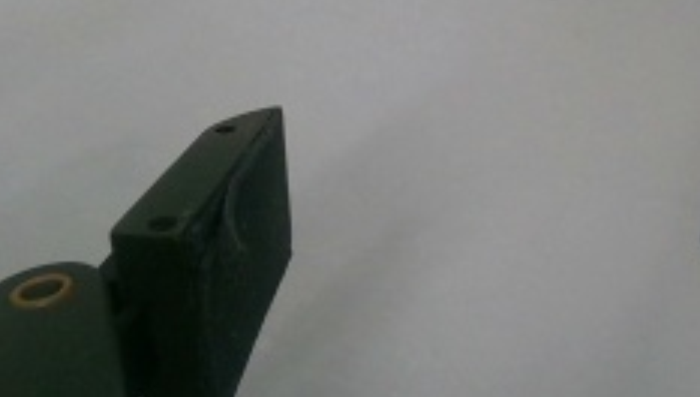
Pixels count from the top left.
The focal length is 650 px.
Which one is closer up, the spot at pixel column 46, row 109 or the spot at pixel column 395, row 40? -> The spot at pixel column 46, row 109
At what distance from the camera does the spot at pixel column 67, row 326 appear? -> About 6.8 cm
what depth is the spot at pixel column 112, row 172 at -> About 16.0 cm
How far into the scene is the spot at pixel column 389, row 308, counting from the camera? -> About 15.9 cm
